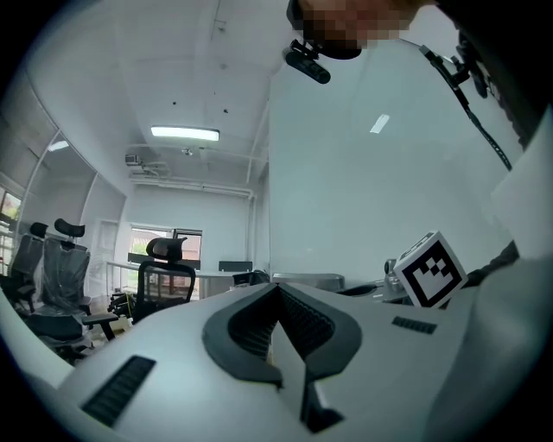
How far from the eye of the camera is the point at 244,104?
81.04 inches

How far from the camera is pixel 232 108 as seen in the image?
6.939 ft

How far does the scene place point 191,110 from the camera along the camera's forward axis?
1.983 meters

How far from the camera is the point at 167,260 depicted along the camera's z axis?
761 mm

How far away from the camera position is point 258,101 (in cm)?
203.4

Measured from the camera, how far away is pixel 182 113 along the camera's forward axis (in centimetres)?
197.8
